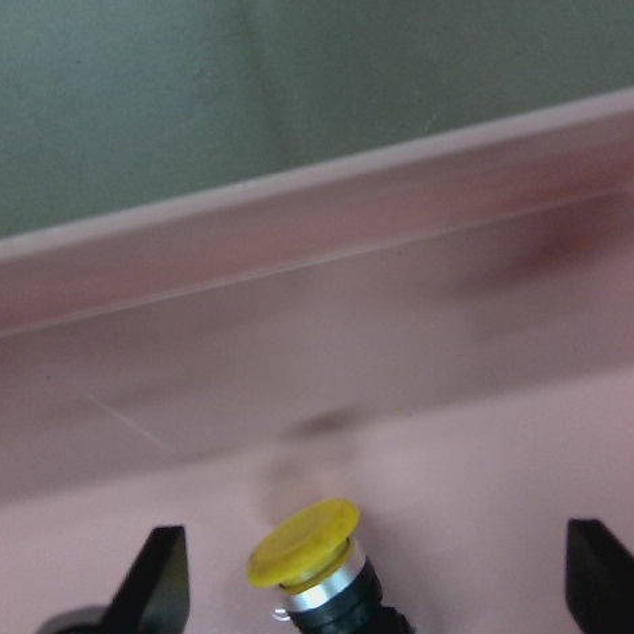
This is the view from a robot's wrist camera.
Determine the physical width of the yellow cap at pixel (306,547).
The yellow cap at pixel (306,547) measures 0.037 m across.
